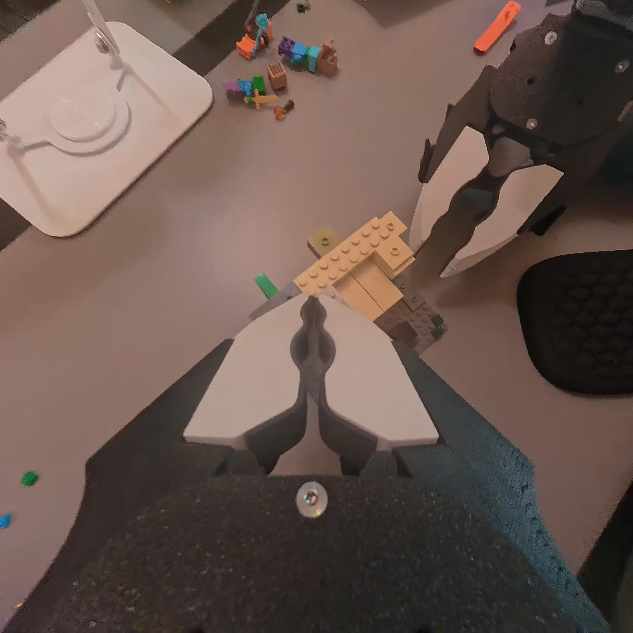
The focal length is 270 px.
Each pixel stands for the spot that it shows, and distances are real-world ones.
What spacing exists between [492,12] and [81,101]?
471 mm

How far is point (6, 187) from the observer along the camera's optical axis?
25.9cm

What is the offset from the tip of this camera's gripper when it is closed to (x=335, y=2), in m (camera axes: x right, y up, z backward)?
(0.023, 0.362, -0.170)

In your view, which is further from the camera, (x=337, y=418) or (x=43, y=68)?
(x=43, y=68)

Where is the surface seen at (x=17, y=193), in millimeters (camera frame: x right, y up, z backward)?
(-290, 120, -258)

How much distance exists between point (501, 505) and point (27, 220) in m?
0.393

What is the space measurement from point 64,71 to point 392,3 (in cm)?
37.6

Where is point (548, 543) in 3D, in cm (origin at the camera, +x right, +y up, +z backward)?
(4.2, -4.1, -4.8)

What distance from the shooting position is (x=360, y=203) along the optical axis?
26.8 centimetres

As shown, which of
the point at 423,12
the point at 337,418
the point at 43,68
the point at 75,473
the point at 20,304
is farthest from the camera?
the point at 423,12

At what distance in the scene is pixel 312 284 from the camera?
152 mm

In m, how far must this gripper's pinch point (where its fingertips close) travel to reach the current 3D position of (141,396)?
0.192

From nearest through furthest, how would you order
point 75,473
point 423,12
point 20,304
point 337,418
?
point 337,418 → point 75,473 → point 20,304 → point 423,12

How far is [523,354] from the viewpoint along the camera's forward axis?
244mm

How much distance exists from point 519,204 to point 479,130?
5.6 centimetres

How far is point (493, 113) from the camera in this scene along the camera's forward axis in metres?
0.172

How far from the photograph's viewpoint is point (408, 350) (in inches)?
3.59

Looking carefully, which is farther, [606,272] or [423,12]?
[423,12]

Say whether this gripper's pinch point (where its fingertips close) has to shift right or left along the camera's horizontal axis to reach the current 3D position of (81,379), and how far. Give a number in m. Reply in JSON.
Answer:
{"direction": "left", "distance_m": 0.205}

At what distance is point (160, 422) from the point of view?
0.215 ft

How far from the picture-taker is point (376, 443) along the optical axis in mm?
64

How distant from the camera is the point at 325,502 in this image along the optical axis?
0.049 m

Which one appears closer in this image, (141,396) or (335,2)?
(141,396)

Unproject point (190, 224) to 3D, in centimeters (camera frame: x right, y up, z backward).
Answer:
(-12.4, 9.0, -26.1)

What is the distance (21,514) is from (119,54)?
0.434 m

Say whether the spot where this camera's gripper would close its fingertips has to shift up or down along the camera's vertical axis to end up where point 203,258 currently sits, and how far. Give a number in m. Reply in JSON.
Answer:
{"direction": "up", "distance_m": 0.046}

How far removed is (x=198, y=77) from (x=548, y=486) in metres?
0.518
